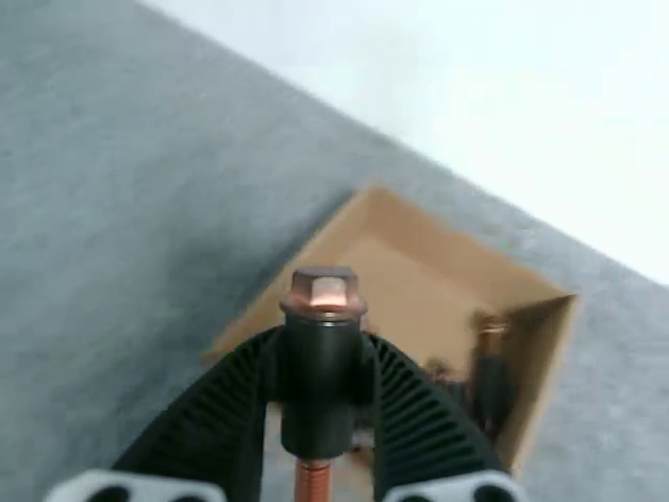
lens-to-surface at (324,201) distance - 0.369 metres.
the surface at (556,226) depth - 0.383 metres.
Euclidean the surface at (621,342)–the surface at (613,286) - 0.048 metres.
extra depth of the surface at (404,136) over the surface at (197,454) - 0.338 metres.
